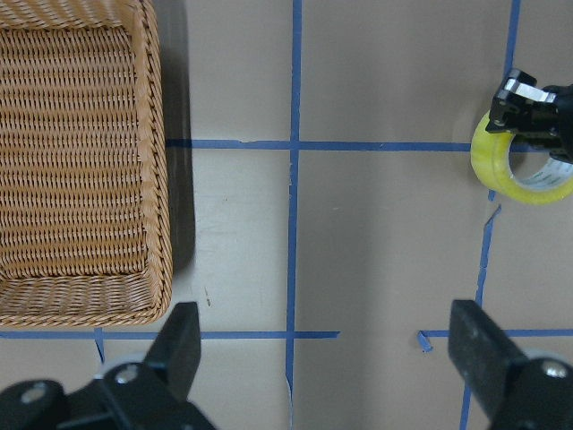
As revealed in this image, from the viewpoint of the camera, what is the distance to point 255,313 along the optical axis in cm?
51.3

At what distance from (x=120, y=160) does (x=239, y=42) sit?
0.18 m

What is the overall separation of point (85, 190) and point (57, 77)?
0.12 meters

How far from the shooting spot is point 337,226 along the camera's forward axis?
0.49 m

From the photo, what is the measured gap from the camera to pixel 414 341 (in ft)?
1.75

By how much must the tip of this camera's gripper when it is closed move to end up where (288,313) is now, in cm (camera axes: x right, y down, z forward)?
(-1.8, 8.5, 35.6)

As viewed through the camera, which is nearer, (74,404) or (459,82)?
(74,404)

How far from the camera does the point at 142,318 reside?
0.44 metres

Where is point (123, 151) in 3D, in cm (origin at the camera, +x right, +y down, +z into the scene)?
(-18.5, -6.7, 45.3)

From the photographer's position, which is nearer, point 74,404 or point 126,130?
point 74,404

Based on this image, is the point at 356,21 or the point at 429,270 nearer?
the point at 356,21

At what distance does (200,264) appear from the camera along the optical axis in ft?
1.63

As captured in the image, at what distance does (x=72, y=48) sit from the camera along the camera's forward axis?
0.43 m

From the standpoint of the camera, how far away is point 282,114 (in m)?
0.46

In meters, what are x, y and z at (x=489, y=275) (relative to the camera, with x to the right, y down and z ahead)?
(0.242, 0.077, 0.518)

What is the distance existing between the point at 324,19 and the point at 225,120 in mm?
151

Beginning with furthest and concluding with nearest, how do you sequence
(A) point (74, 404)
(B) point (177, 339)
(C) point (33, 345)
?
1. (C) point (33, 345)
2. (B) point (177, 339)
3. (A) point (74, 404)

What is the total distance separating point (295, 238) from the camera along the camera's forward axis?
19.48 inches

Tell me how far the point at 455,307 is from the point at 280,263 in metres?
0.37

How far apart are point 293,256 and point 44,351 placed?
0.33m

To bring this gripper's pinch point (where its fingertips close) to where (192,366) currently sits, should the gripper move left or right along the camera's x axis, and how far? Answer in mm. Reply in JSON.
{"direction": "left", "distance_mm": 44}

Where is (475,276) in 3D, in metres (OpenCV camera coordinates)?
(0.225, 0.078, 0.517)

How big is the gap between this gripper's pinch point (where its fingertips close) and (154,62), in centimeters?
31.7

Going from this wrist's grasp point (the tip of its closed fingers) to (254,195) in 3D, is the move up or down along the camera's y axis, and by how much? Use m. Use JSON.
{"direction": "up", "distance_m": 0.059}

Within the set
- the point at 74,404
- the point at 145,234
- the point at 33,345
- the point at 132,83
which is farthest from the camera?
the point at 33,345

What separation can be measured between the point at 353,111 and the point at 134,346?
0.38m

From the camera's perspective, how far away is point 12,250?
47.0 cm
